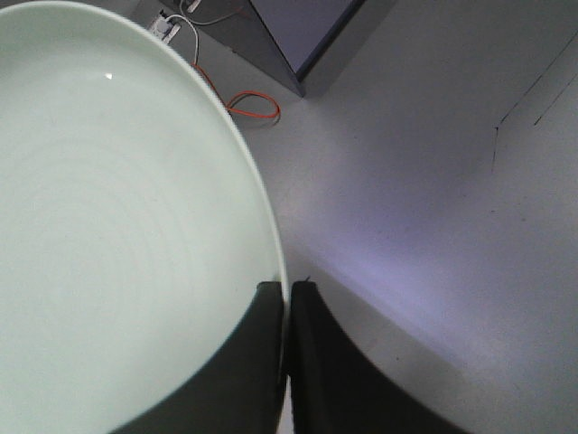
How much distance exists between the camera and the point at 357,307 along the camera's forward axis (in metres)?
1.09

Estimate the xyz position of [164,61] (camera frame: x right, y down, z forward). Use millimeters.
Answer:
(-36, -42, 131)

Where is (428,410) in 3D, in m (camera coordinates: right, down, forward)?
(0.020, 0.029, 0.064)

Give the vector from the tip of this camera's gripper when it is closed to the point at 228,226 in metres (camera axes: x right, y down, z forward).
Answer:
(-0.019, -0.023, 0.016)

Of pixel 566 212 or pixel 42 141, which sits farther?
pixel 566 212

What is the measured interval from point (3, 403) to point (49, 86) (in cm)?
11.3

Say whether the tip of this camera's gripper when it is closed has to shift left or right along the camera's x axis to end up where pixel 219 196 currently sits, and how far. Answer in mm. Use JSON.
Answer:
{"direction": "left", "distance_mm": 21}

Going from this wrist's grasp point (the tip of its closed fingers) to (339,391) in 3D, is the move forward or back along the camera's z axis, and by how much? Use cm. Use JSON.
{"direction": "back", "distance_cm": 5.1}

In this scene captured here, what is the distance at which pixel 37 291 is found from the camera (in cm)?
15.8

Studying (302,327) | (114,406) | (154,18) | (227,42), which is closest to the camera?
(302,327)

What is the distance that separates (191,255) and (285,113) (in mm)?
1209

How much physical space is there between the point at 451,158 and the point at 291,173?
0.42 m

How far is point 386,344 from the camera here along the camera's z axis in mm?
1048

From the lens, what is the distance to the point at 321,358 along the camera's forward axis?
80mm

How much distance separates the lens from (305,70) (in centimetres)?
128.0

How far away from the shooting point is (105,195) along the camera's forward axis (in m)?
0.15

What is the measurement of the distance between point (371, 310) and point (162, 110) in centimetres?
101.0

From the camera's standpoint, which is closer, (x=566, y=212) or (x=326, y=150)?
(x=566, y=212)

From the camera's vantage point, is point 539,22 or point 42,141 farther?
point 539,22

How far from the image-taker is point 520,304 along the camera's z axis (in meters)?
0.98

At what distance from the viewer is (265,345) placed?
0.275 feet

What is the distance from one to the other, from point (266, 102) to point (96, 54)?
1.21 metres

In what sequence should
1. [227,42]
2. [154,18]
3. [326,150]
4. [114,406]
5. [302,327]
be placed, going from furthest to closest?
[154,18]
[227,42]
[326,150]
[114,406]
[302,327]

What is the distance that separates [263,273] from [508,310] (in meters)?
1.01

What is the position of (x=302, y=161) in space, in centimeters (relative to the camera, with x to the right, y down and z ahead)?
(3.8, -11.8, 125.6)

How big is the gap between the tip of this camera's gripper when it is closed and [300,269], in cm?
105.3

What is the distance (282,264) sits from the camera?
121mm
